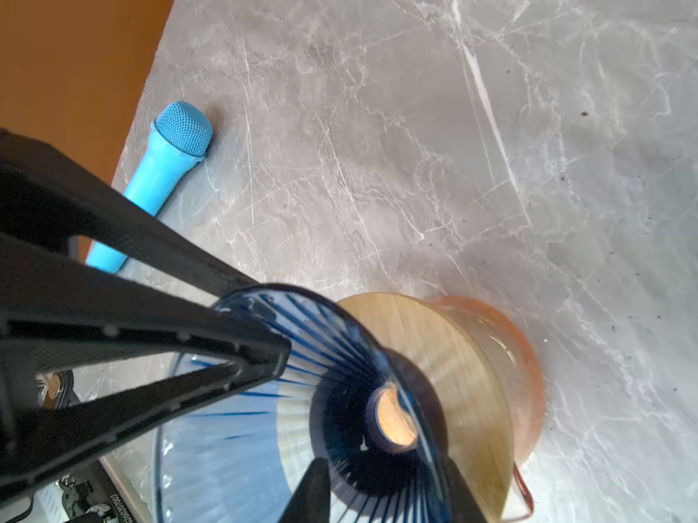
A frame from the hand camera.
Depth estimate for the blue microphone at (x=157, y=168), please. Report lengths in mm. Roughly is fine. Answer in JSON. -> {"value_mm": 330}
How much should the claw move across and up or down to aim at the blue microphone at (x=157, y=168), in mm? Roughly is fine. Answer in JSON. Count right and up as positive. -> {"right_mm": -225, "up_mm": 36}
